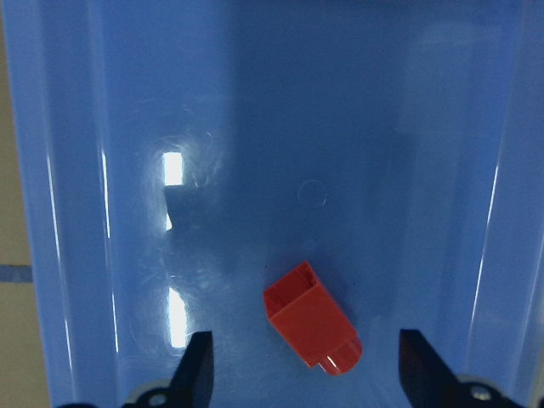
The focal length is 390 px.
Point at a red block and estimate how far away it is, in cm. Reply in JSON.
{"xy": [309, 320], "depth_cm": 19.7}
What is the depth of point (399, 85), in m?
0.20
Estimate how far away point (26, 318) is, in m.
0.21
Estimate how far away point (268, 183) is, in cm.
20.8
